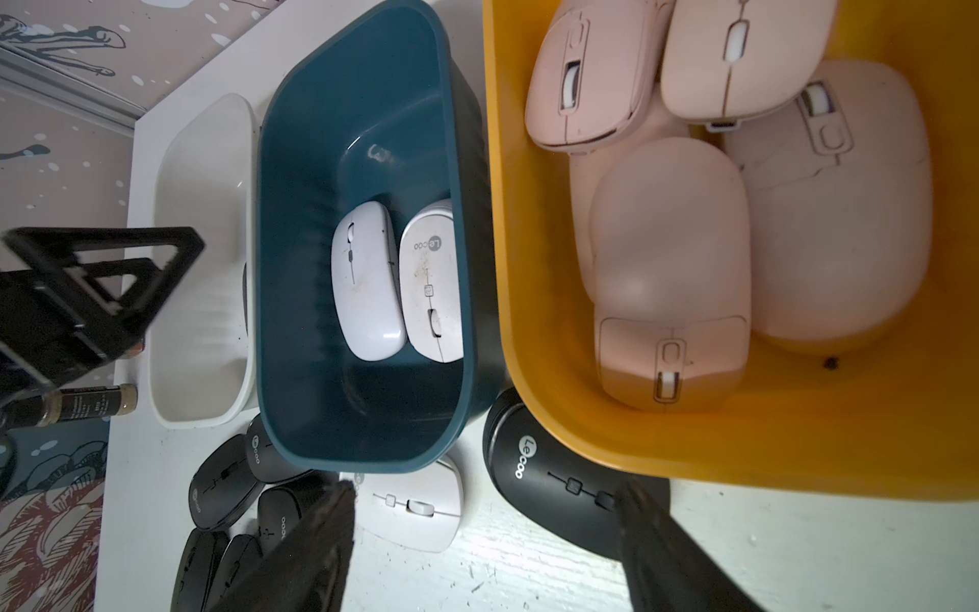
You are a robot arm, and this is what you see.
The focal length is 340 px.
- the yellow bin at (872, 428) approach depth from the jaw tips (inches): 1.0
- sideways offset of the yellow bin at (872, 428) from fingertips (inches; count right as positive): 5.2
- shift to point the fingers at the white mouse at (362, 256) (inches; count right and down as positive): -3.5, -0.3
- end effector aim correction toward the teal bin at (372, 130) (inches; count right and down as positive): -3.8, -3.1
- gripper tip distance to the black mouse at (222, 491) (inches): 13.0
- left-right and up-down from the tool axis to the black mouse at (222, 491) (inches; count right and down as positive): -9.3, 7.4
